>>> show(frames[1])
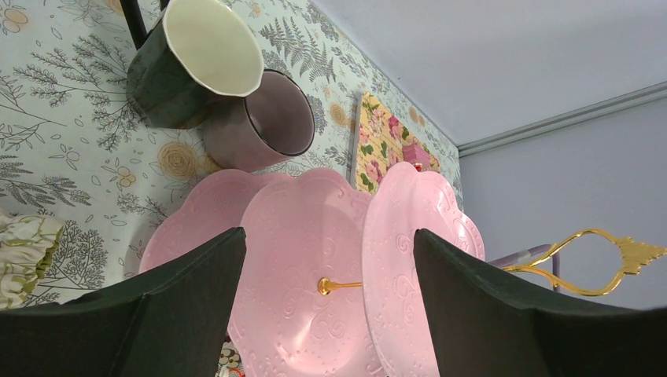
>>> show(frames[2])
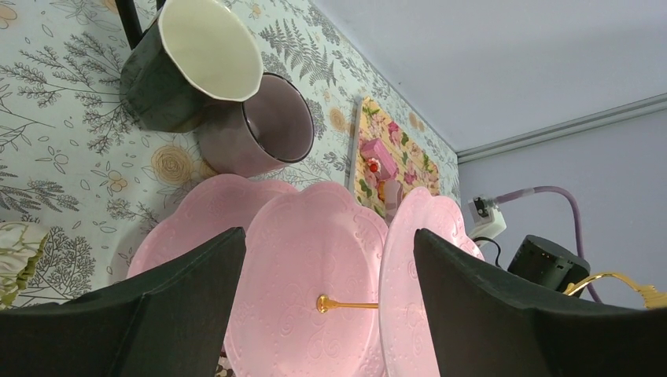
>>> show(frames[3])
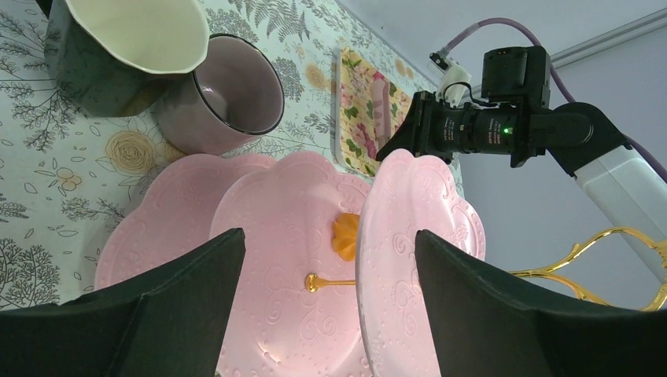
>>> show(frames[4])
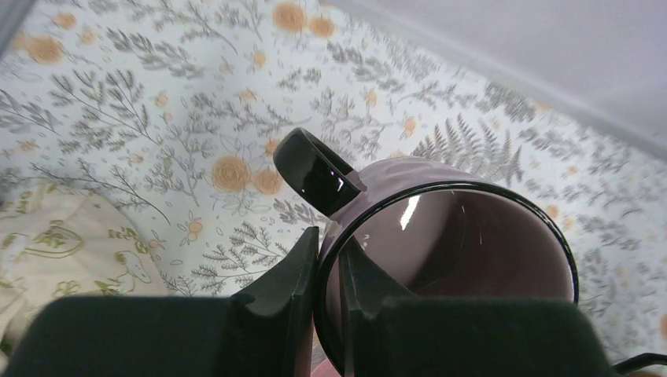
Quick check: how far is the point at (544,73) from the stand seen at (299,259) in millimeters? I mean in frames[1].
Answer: Approximately 717 millimeters
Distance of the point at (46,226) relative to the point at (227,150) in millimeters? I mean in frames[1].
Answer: Approximately 155 millimeters
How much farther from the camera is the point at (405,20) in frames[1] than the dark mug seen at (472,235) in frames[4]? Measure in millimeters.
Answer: 453 millimeters
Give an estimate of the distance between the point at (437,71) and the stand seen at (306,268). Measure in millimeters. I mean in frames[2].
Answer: Approximately 582 millimeters
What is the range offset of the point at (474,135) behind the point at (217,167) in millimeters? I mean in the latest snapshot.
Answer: Approximately 74 millimeters
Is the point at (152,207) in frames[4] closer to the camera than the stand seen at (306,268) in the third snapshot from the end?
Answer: No
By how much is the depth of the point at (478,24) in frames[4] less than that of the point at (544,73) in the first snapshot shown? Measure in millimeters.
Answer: 313 millimeters
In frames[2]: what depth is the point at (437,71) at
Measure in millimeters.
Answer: Approximately 701 millimeters
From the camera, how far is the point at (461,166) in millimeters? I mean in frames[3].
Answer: Approximately 903 millimeters
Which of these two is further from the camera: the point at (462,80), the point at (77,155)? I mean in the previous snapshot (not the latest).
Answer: The point at (462,80)
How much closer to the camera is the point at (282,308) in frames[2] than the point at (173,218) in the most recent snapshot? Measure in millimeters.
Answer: 94 millimeters
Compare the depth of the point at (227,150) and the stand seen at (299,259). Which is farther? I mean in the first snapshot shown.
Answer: The point at (227,150)
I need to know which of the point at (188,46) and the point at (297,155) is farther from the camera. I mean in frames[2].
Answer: The point at (297,155)
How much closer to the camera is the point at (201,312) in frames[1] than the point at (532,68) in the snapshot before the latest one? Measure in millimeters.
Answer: 275 millimeters
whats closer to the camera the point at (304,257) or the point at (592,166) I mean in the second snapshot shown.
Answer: The point at (304,257)
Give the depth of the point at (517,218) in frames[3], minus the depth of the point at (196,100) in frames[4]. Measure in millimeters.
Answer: 428 millimeters
